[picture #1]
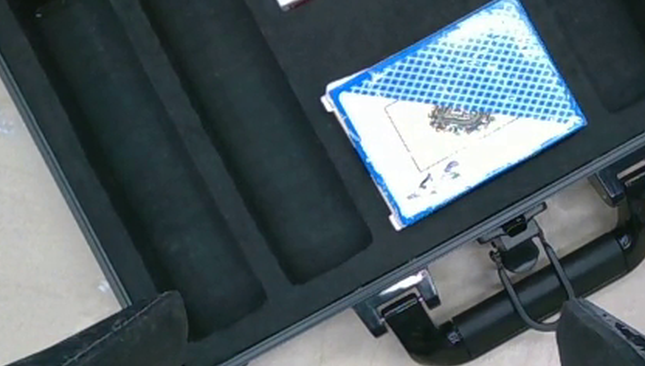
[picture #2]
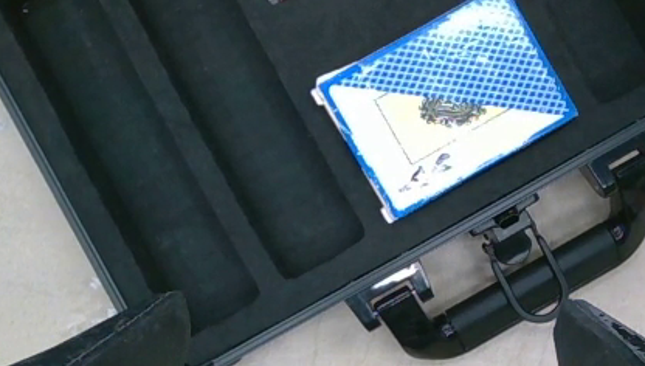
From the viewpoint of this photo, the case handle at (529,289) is 30.8 cm away.
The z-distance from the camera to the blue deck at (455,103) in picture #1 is 27.8 cm.
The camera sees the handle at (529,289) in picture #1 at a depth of 30.9 cm.
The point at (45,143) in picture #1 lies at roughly 30.6 cm from the camera.
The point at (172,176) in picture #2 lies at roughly 31.9 cm from the camera.
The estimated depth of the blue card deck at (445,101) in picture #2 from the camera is 27.7 cm.
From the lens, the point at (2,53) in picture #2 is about 30.9 cm away.
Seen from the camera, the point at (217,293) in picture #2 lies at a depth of 30.9 cm.
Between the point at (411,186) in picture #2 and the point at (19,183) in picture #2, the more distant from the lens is the point at (19,183) in picture #2.
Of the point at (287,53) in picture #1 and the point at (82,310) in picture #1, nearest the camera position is the point at (287,53) in picture #1.
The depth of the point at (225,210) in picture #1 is 29.6 cm.
